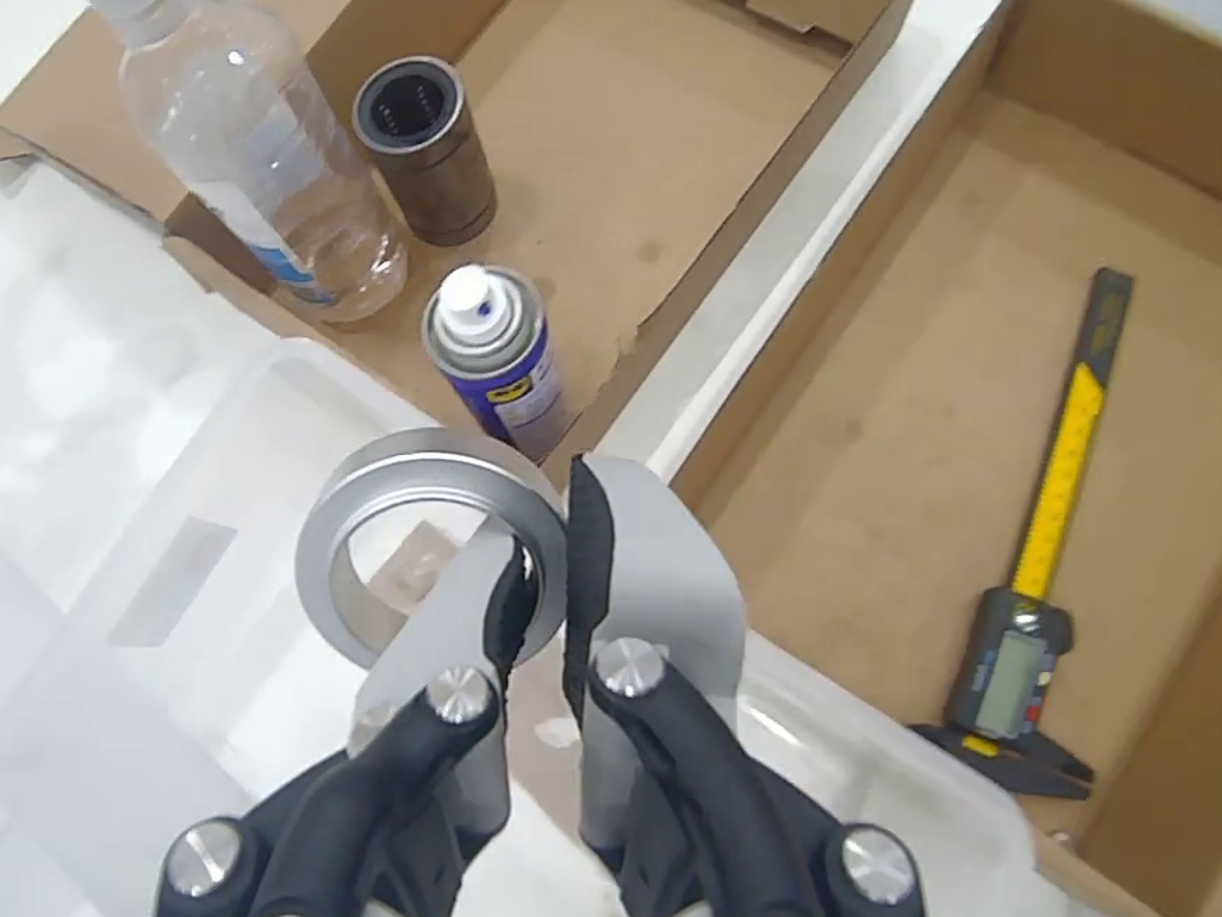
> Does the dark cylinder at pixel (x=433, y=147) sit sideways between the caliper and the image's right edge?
no
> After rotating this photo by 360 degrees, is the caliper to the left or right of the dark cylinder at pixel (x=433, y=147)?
right
